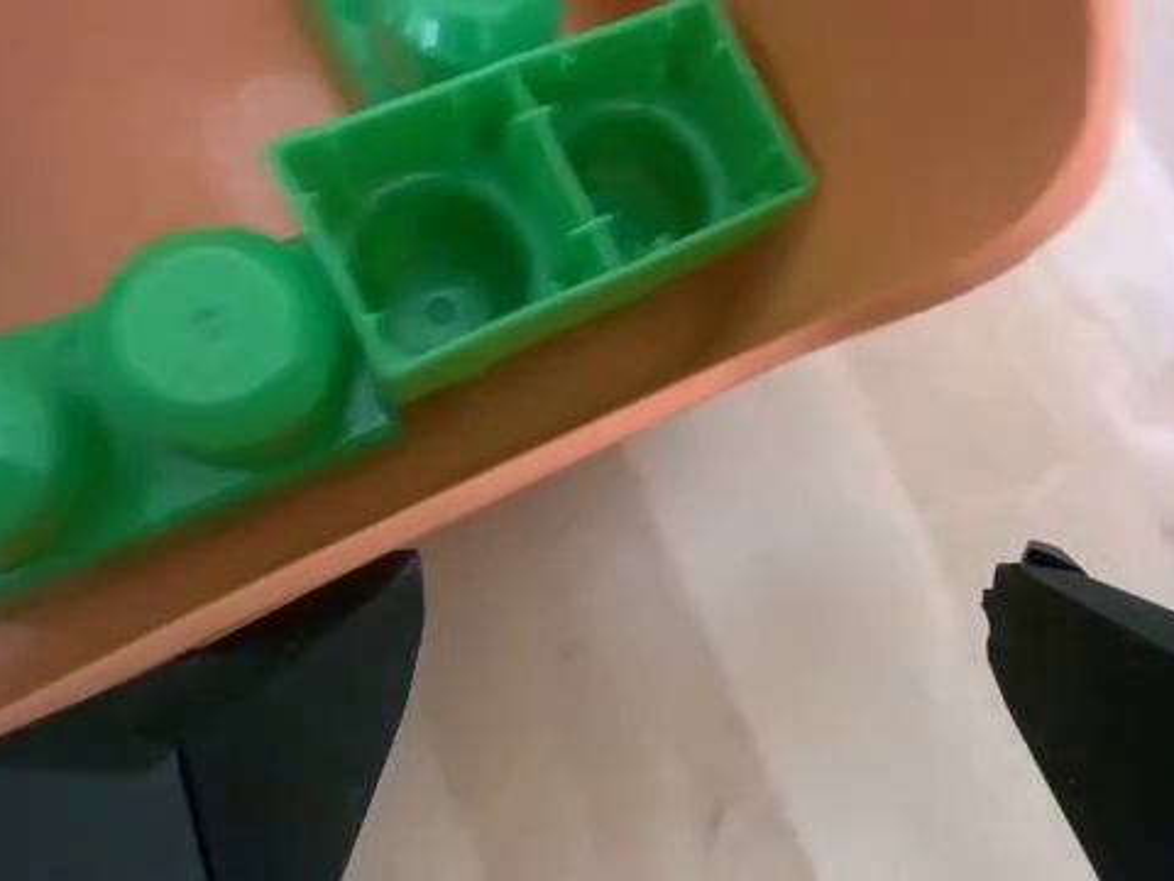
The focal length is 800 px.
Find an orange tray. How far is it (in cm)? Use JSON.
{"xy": [69, 123], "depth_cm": 12.5}
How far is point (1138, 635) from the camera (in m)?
0.08
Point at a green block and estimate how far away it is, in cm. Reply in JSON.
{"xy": [544, 184], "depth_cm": 10.0}
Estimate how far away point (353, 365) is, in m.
0.10
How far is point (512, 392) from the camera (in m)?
0.13
